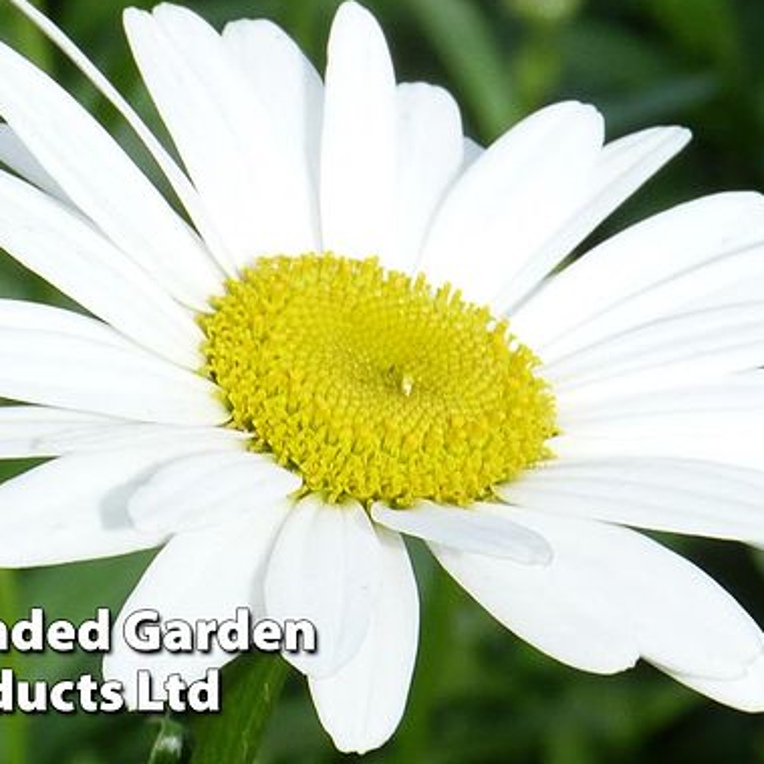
The actual length of the yellow disc floret at 375,379 is close to 1.1 inches.
The yellow disc floret at 375,379 lies at a distance from the white petal at 718,504 of about 1.4 inches.
